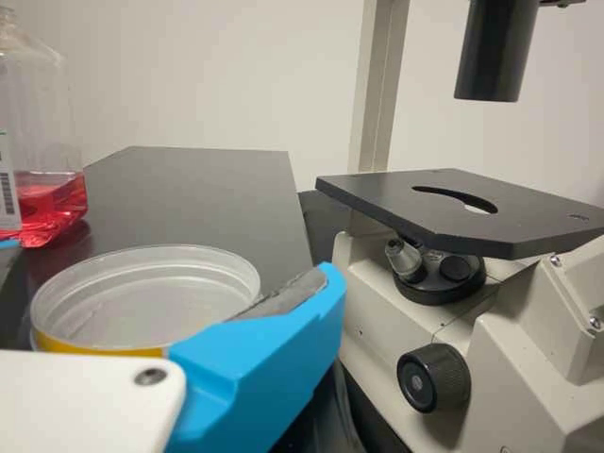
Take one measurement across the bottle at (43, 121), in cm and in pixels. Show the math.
True size ≈ 12.9 cm
Opposite edges: (43, 44), (43, 244)
Size in pixels = 244 − 44 = 200 px
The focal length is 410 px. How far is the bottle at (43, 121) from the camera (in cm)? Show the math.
Distance from the camera = focal length × true size ÷ size in pixels = 410 × 12.9 ÷ 200 = 26.4 cm
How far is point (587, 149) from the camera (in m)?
1.058
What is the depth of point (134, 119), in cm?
99.2
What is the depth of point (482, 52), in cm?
30.2
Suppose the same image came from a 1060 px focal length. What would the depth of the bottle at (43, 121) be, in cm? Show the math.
Distance from the camera = focal length × true size ÷ size in pixels = 1060 × 12.9 ÷ 200 = 68.4 cm
